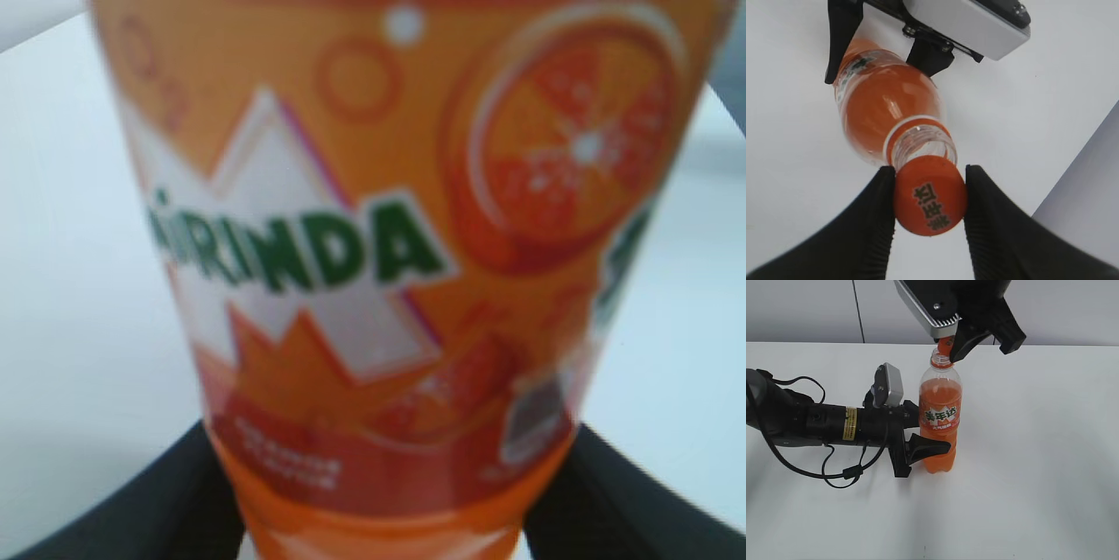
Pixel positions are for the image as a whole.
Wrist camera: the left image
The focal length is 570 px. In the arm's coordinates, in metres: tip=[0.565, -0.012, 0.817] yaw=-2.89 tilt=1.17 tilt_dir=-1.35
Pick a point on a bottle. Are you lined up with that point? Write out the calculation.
Bottle: at (384, 513)
Spot straight below the gripper: (362, 550)
Gap right in the image ≈ -0.003 m
Gap up in the image ≈ -0.033 m (measured in the arm's xy plane; from this camera angle, the point appears above the landing spot)
Image right, in the arm's axes = (cos(yaw), sin(yaw)) = (cos(-2.89), sin(-2.89)) = (-0.969, -0.249)
Image up, in the arm's axes = (-sin(yaw), cos(yaw)) = (0.249, -0.969)
Move = gap right × image right + gap up × image up = -0.003 × (-0.969, -0.249) + (-0.033) × (0.249, -0.969) = (-0.005, 0.033) m
Target = tip + move = (0.565, -0.012) + (-0.005, 0.033) = (0.560, 0.021) m
Length of the move = √((-0.005)² + 0.033²) = 0.033 m
Lined up (within 0.02 m)? 0.033 ≥ 0.02, so no
